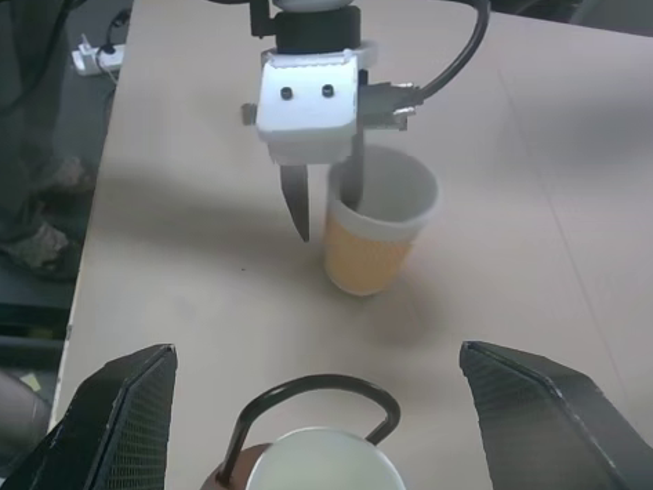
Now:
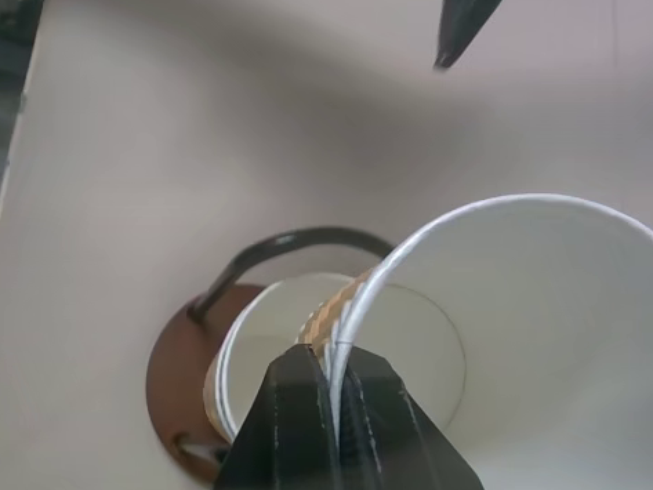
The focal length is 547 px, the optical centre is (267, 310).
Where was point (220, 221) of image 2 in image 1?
[234, 397]
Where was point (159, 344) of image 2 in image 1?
out of view
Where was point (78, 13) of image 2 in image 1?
[105, 255]
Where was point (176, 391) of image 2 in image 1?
out of view
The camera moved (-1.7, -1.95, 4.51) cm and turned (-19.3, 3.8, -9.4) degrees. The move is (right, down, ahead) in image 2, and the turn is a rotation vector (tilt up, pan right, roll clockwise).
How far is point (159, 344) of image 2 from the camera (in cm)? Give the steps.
Match in image 1: out of view, so can't triangulate
Depth by eye: about 27.2 cm
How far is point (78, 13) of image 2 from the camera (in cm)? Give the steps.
Match in image 1: (105, 255)
Lens distortion: small
Corrected for the turn = (105, 255) rotated by (19.3, -3.8, 9.4) degrees = (74, 17)
Shift in x = 74 - 78 = -4 px, too small to triangulate
Depth by eye: about 29.7 cm
